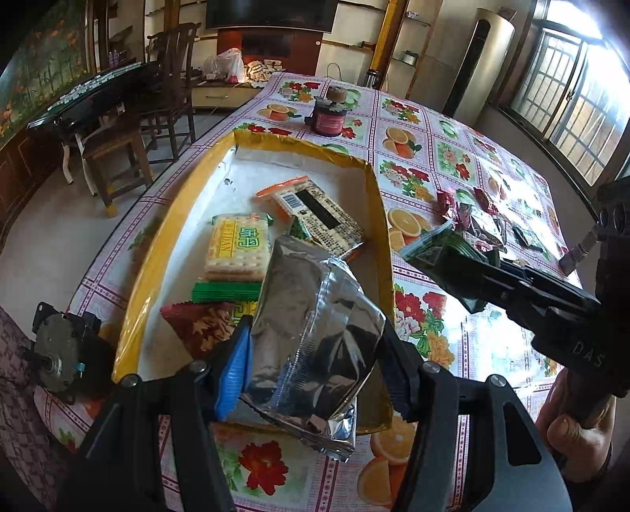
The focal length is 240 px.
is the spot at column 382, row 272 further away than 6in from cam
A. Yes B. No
A
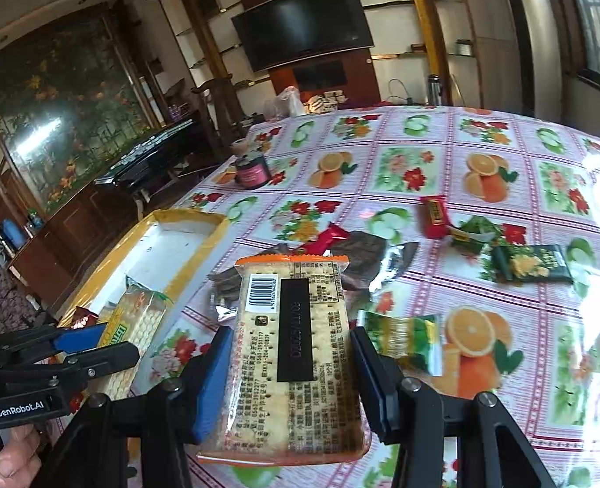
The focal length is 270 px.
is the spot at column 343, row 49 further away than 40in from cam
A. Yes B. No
A
